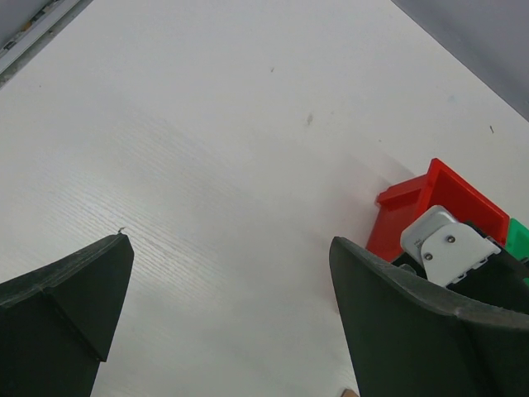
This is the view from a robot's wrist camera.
Q: How far is it from the fingertips to the red bin located at x=439, y=187? Tell me briefly.
A: Straight-line range from the fingertips to the red bin located at x=439, y=187: 334 mm.
